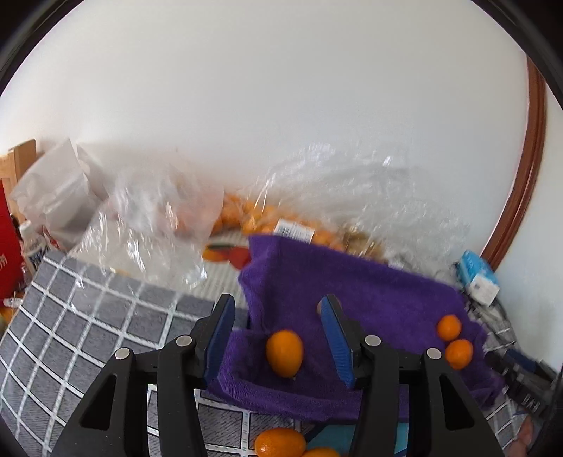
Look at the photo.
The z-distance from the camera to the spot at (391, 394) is 0.045 m.
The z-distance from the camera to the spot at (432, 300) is 0.278 m.
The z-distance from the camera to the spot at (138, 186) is 0.240 m.
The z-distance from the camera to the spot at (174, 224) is 0.237 m.
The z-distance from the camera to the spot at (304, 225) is 0.323 m.
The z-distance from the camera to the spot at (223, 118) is 0.323 m.
